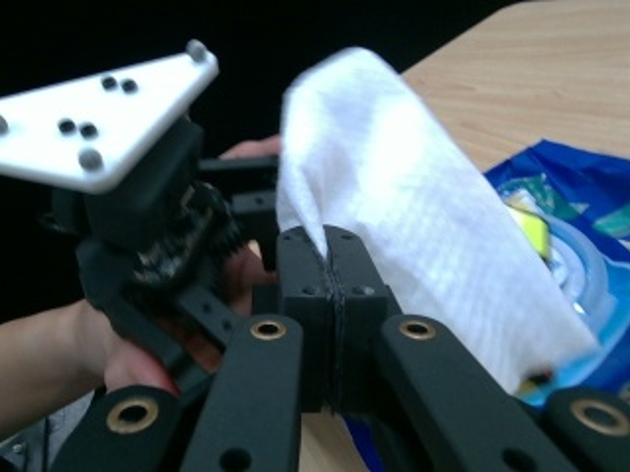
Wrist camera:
**Of the white wipe @ (x=414, y=215) and the blue packet @ (x=621, y=266), which has the smaller depth? Tell me briefly.**
Closer: the white wipe

**Of the point at (x=447, y=392) and the point at (x=310, y=162), which has the smaller depth? Tell me briefly.**
Closer: the point at (x=447, y=392)

**Of the point at (x=160, y=132) and the point at (x=518, y=288), which has the smaller depth? Tell me briefly.**
Closer: the point at (x=160, y=132)

**Of the point at (x=138, y=360) and the point at (x=447, y=126), which has the smaller depth? Tell me briefly.**
Closer: the point at (x=138, y=360)

**What's the length of the vector from the blue packet @ (x=621, y=266) to the point at (x=327, y=349)? Tell me briefly.**
Close to 18.1 cm.

**Give the depth of the point at (x=327, y=349) relative to the camera. Tell me briefly.**
The camera is 8.3 cm from the point at (x=327, y=349).

**dist the point at (x=447, y=126) to the white wipe @ (x=414, y=215)? Tell me briefly.**
It's about 27.3 cm.

**Please give distance of the point at (x=160, y=132) from the point at (x=518, y=288). Tell me briefly.**
Just about 12.2 cm.

